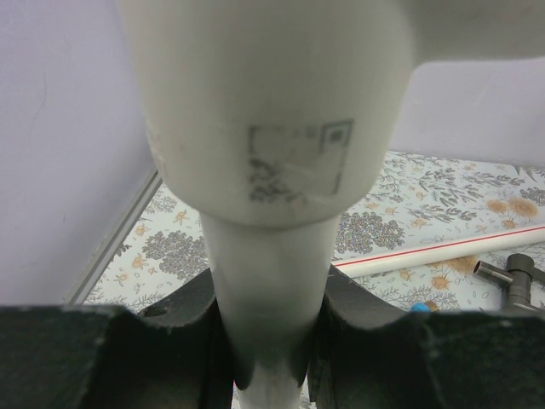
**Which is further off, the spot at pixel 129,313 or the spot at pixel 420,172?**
It's the spot at pixel 420,172.

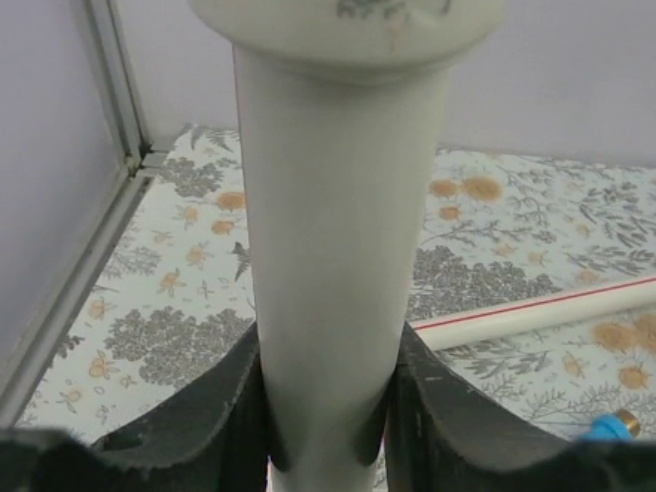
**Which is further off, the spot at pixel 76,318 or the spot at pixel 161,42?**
It's the spot at pixel 161,42.

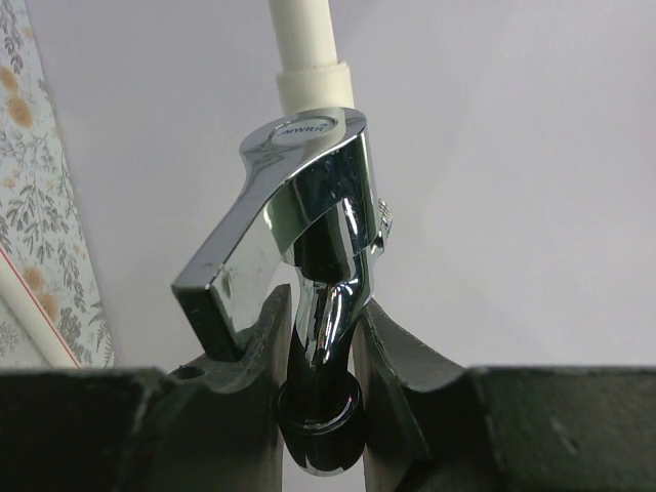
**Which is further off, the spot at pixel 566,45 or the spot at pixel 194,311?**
It's the spot at pixel 566,45.

